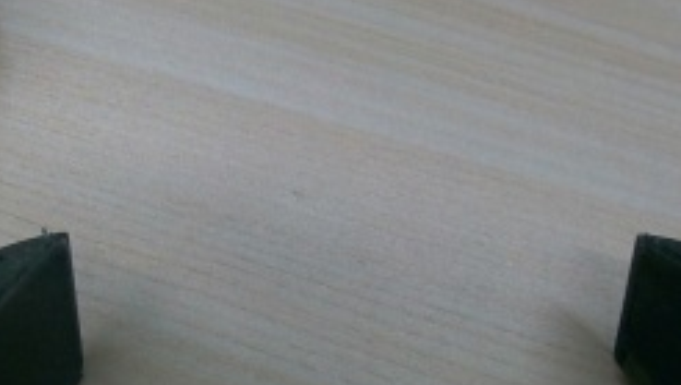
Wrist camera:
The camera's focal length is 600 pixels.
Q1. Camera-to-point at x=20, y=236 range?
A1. Close to 10.6cm.

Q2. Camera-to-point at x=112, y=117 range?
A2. Close to 12.0cm.

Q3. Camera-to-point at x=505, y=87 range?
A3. Close to 13.2cm.

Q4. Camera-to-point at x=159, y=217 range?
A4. Close to 11.0cm.

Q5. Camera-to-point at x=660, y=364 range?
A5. Close to 8.5cm.

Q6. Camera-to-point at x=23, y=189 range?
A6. Close to 11.0cm.

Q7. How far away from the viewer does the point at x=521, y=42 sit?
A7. Looks like 13.9cm.

